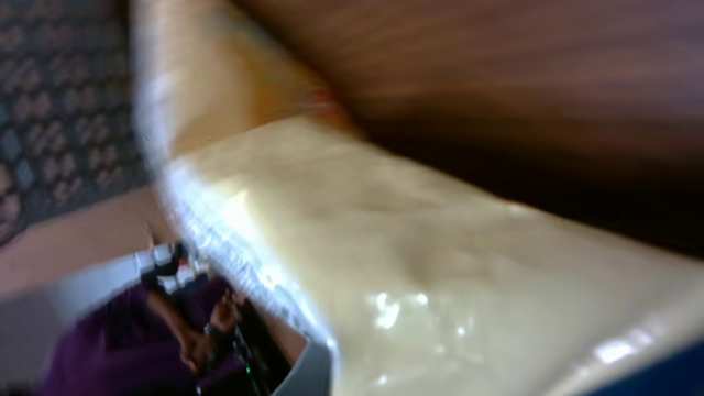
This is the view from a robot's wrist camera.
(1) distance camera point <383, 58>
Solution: 10.6 cm.
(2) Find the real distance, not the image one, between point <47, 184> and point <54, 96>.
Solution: 10.6 cm.
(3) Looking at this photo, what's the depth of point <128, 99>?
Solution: 45.9 cm.
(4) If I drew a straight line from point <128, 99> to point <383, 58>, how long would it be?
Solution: 46.9 cm.
